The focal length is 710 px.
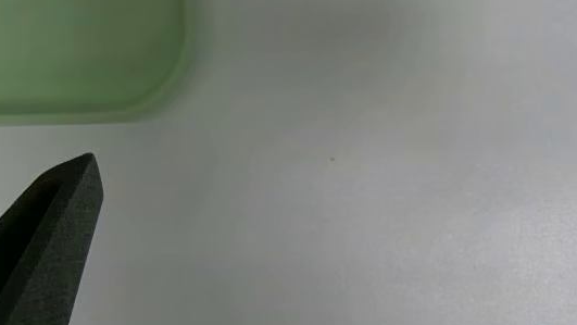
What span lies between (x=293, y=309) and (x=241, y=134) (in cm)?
7.2

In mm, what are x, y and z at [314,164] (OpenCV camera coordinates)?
(10, 1, 266)

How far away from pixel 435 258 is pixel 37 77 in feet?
0.546

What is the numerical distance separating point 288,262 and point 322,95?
6.6 centimetres

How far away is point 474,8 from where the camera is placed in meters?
0.251

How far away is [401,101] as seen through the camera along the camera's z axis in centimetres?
25.9

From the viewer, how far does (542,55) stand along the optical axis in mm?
250

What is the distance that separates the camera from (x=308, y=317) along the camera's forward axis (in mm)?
275

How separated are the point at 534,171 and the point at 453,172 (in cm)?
2.9

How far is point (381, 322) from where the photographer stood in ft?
0.891

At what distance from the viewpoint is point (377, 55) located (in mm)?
257

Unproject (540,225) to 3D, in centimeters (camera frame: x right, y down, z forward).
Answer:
(9.4, 2.4, 25.8)

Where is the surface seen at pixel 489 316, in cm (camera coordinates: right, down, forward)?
(7.7, 5.9, 26.6)

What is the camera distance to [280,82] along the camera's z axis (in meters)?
0.263

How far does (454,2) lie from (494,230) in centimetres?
8.4

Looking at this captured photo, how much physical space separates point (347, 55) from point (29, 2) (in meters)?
0.120

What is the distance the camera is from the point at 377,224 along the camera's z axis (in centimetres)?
26.6

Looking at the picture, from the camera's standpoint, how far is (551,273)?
260 millimetres
